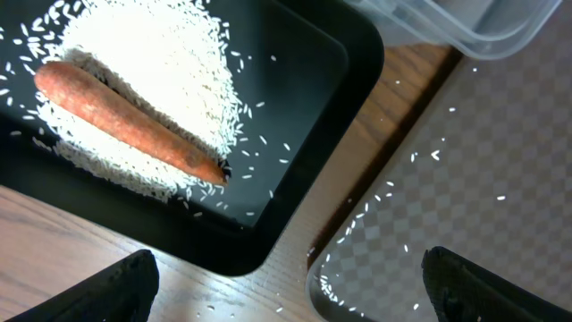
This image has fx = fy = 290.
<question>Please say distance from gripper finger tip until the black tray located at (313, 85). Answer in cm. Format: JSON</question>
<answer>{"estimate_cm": 14.2}</answer>
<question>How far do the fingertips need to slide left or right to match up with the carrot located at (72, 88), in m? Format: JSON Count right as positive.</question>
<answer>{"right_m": -0.126}</answer>
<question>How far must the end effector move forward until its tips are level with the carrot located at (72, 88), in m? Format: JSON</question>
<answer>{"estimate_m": 0.099}</answer>
